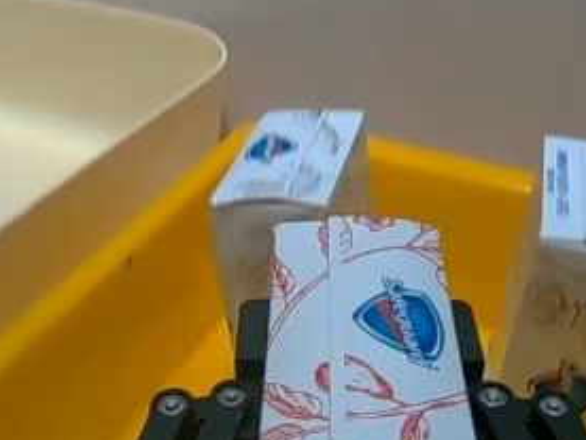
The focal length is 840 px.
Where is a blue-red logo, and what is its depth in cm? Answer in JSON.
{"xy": [398, 313], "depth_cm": 15.1}
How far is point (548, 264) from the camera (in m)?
0.219
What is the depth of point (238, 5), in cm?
40.7
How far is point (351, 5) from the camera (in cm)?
38.2
